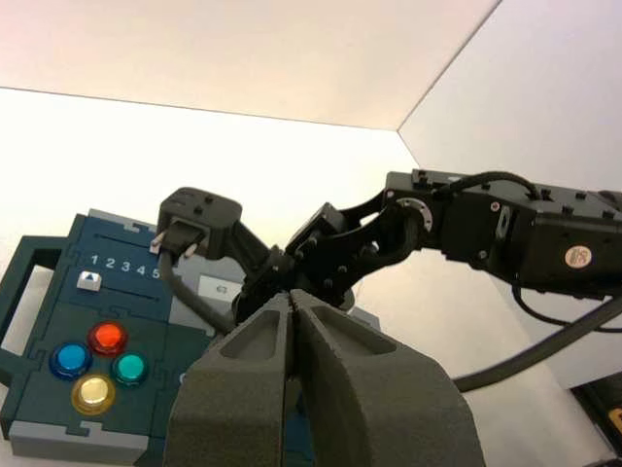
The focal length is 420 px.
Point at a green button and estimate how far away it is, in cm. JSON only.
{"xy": [130, 365], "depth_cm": 35.1}
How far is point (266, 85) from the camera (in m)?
0.74
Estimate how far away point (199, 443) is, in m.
0.07
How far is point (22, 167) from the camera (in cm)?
52.7
